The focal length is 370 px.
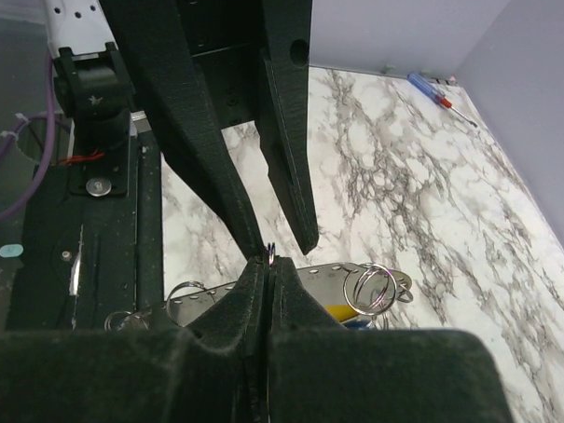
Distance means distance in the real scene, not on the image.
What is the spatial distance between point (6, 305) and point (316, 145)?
484 mm

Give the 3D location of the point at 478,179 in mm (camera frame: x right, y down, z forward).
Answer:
(389, -64, 711)

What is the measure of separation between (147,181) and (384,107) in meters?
0.497

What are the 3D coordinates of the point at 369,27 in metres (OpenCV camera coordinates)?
(0.188, -0.395, 0.781)

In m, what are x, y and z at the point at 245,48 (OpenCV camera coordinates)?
(-0.015, -0.069, 0.155)

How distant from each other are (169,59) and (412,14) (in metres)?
0.814

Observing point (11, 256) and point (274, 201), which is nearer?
point (11, 256)

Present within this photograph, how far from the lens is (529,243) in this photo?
0.652 meters

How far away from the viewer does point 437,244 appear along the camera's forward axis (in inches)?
23.25

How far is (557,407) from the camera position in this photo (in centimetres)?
48.8

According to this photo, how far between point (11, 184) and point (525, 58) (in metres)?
0.942

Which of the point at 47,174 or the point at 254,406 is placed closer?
the point at 254,406

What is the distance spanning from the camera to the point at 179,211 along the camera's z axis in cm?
50.2

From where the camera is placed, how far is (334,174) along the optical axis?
2.014 ft

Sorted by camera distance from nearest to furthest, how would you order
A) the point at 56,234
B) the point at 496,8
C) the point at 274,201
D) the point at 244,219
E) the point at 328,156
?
the point at 244,219 < the point at 56,234 < the point at 274,201 < the point at 328,156 < the point at 496,8

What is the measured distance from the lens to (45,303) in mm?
397

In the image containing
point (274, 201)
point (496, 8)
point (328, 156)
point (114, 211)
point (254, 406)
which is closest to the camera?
point (254, 406)

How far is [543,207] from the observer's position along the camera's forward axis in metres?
0.715

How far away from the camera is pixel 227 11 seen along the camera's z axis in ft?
0.459

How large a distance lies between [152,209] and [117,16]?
41.2 cm

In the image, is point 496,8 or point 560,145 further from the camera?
point 496,8

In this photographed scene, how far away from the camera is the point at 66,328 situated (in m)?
0.390

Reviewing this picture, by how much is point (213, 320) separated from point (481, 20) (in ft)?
3.209
